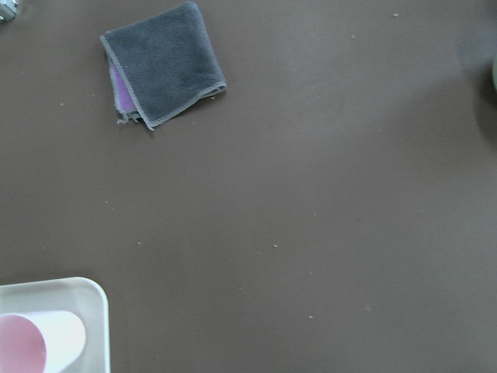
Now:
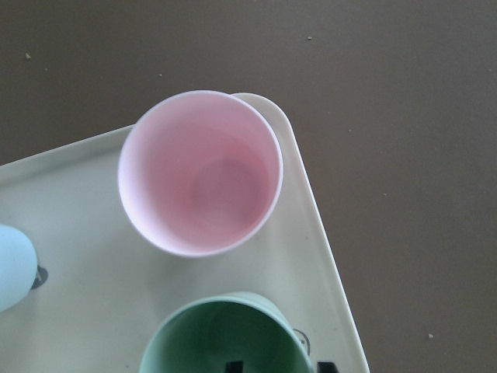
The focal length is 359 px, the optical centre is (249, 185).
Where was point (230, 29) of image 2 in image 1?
[92, 224]
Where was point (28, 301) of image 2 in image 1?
out of view
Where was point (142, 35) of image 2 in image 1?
[39, 216]
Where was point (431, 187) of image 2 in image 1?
[186, 357]
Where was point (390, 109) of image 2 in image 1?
[174, 300]
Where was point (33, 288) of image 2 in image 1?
out of view
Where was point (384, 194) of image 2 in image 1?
[157, 356]
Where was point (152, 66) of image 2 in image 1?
[40, 239]
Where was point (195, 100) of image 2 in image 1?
[19, 313]
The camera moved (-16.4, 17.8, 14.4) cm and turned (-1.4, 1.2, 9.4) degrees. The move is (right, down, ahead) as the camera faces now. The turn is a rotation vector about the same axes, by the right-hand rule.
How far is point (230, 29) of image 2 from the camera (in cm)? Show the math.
In image 1: (92, 224)
Lens distortion: small
Corrected for the turn = (92, 224) rotated by (1.4, -1.2, -9.4) degrees = (91, 241)
Shift in y = 241 − 29 = 212 px
Pixels from centre = 241 − 185 = 56 px
Depth = (focal length × move down − pixels from centre × move ahead) ÷ shift = (359 × 17.8 − 56 × 14.4) ÷ 212 = (6390.2 − 806.4) ÷ 212 = 5583.8 ÷ 212 = 26.3 cm
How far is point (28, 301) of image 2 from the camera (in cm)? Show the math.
In image 1: out of view, so can't triangulate
Depth by eye ≈ 24.6 cm
